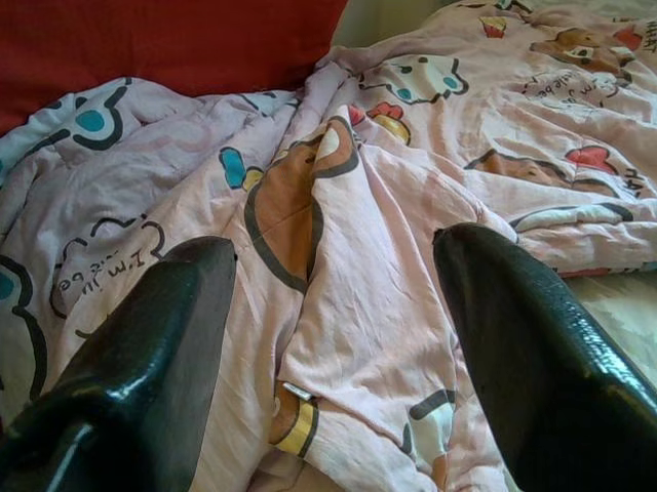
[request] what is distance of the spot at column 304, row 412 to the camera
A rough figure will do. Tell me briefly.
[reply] Somewhere near 274 millimeters.
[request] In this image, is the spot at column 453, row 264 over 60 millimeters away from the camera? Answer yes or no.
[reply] Yes
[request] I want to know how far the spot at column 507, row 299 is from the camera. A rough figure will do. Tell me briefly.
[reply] Approximately 69 millimeters.
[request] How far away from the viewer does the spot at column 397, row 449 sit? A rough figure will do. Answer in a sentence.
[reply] The depth is 286 millimeters.
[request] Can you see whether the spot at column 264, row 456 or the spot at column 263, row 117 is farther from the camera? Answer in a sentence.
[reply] The spot at column 263, row 117 is further away.
